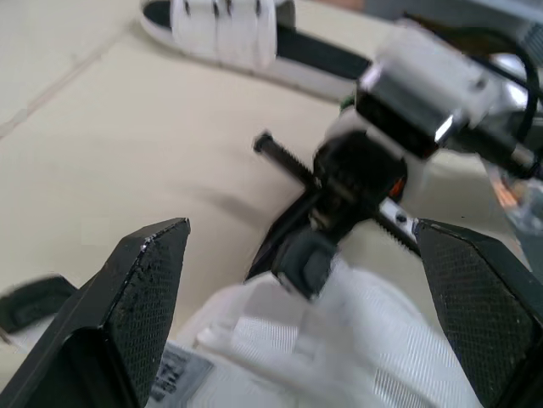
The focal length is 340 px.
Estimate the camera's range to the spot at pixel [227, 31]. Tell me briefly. Looks like 31.4 cm.
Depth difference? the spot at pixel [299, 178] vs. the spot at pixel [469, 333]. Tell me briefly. by 12.4 cm
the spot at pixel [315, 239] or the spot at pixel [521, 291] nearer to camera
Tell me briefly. The spot at pixel [521, 291].
